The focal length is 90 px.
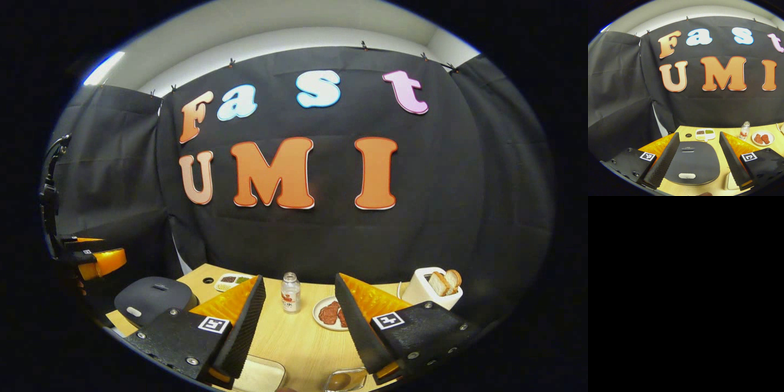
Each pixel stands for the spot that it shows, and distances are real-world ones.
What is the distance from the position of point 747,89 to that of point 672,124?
1.05 m

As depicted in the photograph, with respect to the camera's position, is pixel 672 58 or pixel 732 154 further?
pixel 672 58

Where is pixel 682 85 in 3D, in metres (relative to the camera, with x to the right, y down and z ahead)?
(-0.031, -0.132, 0.810)

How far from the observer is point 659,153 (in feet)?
0.26

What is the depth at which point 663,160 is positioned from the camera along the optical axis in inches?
2.64

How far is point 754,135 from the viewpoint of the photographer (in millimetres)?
437

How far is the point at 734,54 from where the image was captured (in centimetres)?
51.4

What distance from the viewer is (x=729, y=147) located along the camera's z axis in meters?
0.08

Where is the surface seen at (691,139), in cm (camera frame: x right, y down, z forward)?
(3.0, 37.7, 63.0)

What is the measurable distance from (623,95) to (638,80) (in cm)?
28.0

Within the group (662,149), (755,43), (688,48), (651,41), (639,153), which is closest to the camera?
(639,153)

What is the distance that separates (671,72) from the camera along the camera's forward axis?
33.03 inches

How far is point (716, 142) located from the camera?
20.83 inches

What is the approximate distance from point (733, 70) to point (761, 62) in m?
0.26

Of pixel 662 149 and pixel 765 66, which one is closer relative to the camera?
pixel 662 149

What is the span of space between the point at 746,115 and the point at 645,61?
4.265 ft

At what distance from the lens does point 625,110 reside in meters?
0.68

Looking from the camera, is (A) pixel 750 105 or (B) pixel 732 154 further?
(A) pixel 750 105

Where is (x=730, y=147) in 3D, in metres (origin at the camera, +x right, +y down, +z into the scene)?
(0.054, 0.072, 0.082)

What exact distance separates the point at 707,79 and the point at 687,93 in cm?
24.4

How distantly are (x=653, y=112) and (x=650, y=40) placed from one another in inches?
43.31

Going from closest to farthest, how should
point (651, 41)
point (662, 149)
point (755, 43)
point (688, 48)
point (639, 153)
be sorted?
1. point (639, 153)
2. point (662, 149)
3. point (755, 43)
4. point (688, 48)
5. point (651, 41)

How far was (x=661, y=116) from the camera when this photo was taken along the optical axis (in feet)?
3.78
